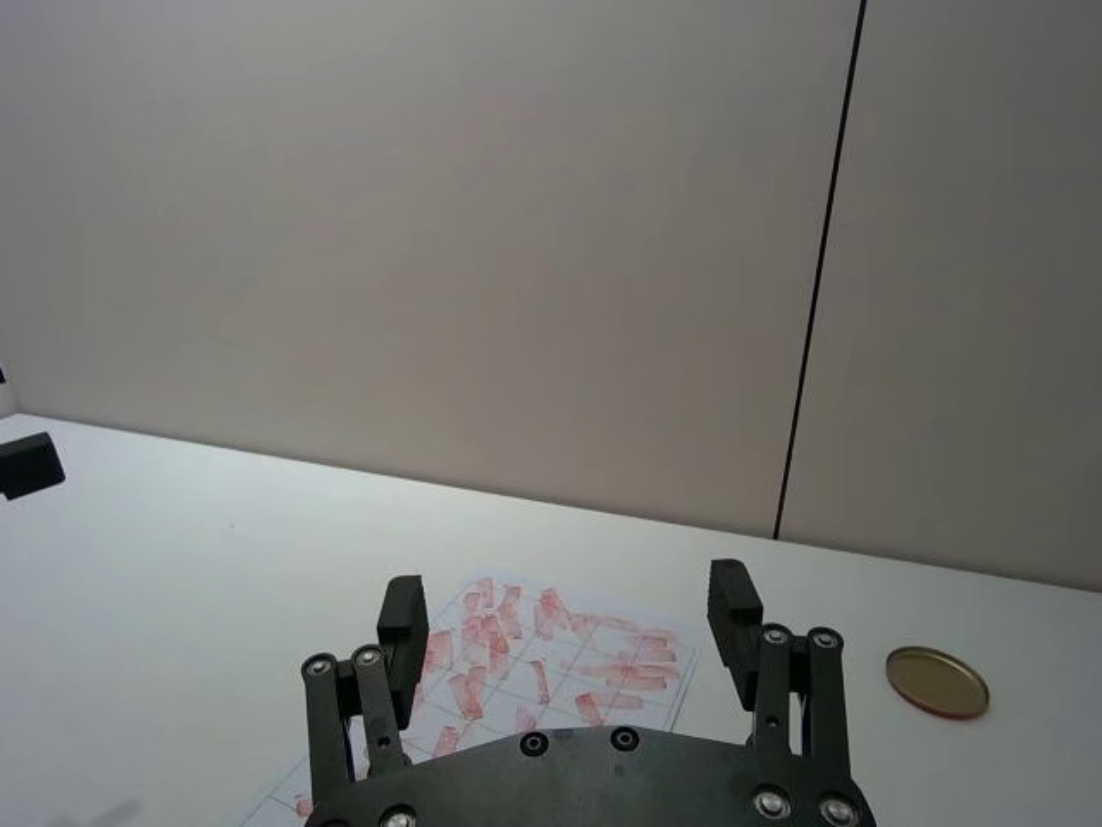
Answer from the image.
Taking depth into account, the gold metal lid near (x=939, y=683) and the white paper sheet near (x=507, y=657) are 31.2 cm apart.
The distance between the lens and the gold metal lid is 48.2 cm.
